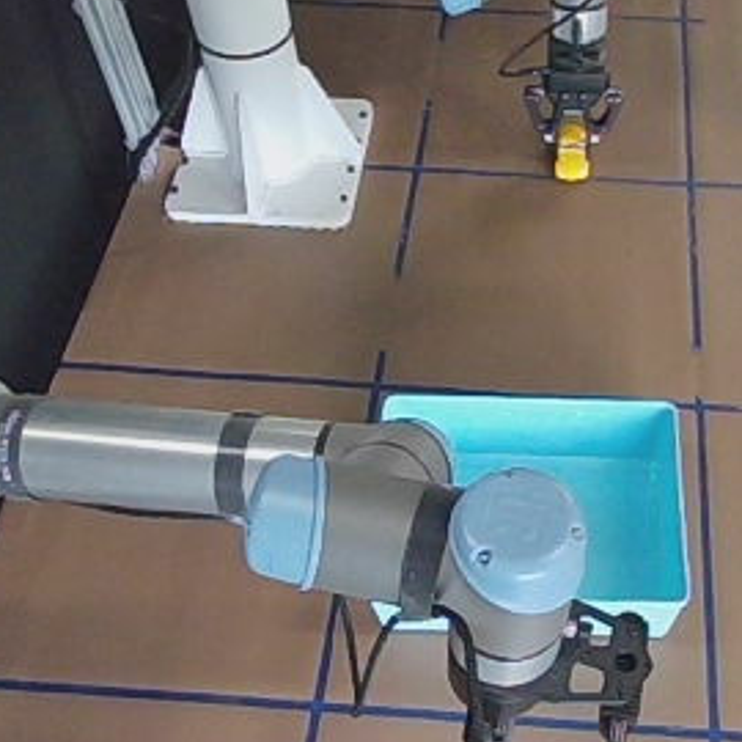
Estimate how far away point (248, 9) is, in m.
1.229
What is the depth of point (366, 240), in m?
1.399
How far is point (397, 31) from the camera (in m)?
1.679
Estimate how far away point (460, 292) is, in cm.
134.4
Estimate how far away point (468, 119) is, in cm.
155.2
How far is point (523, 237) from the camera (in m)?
1.403
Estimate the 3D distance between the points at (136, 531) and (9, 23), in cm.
65.2
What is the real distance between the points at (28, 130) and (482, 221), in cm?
60.6
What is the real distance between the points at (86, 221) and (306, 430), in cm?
102.2
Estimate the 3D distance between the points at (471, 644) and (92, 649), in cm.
61.1
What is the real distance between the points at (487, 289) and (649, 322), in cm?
21.8
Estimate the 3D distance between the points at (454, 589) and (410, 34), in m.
1.331
